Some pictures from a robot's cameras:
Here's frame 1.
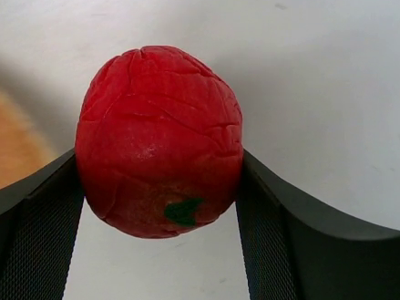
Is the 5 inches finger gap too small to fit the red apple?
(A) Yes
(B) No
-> B
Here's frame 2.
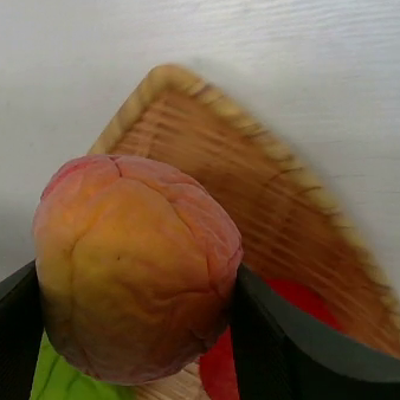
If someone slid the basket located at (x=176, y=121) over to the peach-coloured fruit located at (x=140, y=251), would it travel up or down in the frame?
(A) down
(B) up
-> A
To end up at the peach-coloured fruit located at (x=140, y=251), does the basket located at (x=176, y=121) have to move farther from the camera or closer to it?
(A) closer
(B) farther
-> A
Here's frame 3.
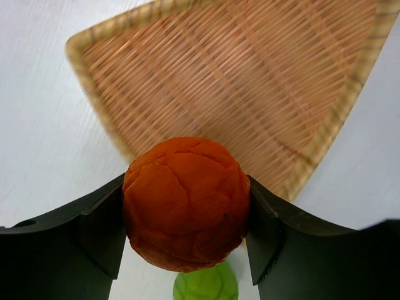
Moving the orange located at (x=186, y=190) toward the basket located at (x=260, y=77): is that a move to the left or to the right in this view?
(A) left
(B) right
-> B
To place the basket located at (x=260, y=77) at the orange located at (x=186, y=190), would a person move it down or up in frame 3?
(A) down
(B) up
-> A
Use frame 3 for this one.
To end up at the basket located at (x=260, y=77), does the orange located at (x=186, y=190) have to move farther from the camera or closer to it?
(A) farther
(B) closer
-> A
